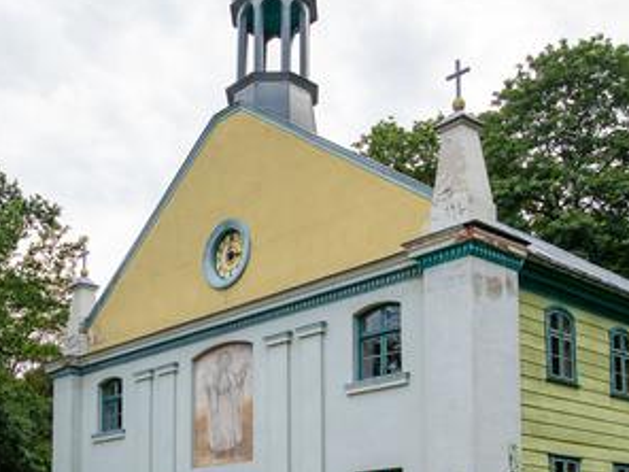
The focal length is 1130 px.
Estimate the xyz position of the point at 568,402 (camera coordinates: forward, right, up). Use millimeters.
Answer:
(17995, 3886, -2580)

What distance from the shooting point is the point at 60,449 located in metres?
24.5

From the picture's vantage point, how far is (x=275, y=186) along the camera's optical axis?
20.6 meters

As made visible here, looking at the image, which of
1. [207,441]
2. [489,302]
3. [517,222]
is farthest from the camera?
[517,222]

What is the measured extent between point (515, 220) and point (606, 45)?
6210mm

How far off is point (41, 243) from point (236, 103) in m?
16.9

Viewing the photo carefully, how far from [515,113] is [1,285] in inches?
777

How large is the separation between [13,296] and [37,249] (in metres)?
11.4

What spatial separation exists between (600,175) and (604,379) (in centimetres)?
1762

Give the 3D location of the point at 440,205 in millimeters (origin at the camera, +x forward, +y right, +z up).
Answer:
(16987, 1839, 450)

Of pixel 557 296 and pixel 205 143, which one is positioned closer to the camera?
pixel 557 296

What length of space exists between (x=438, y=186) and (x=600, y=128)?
2146 cm

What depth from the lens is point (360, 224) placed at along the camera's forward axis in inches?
730

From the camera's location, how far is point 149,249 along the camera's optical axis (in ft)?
77.2

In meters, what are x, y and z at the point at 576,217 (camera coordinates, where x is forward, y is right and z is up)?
(35.10, 7.81, 0.53)

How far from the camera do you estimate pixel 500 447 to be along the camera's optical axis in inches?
636

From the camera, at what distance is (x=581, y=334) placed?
18.7 metres

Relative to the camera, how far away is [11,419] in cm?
2962

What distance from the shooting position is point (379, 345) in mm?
17974

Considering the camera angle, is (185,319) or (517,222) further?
(517,222)

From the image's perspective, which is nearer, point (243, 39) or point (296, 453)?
point (296, 453)

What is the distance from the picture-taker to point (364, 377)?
59.3 feet

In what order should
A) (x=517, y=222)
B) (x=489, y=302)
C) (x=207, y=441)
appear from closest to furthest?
1. (x=489, y=302)
2. (x=207, y=441)
3. (x=517, y=222)
